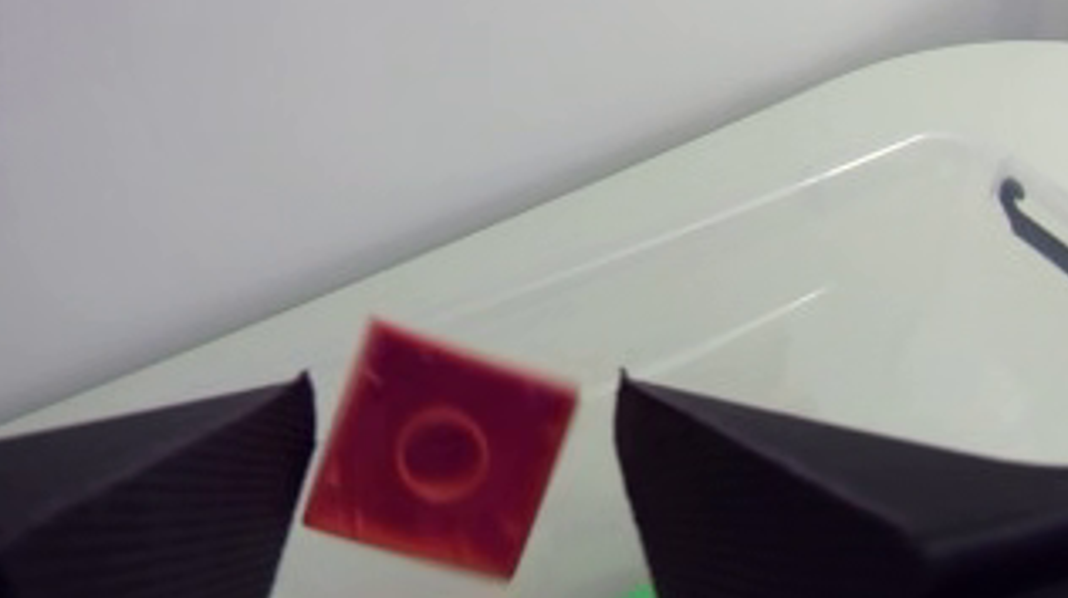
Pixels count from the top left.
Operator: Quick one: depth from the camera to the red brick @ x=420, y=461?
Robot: That's 99mm.
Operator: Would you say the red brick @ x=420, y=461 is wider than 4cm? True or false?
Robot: false
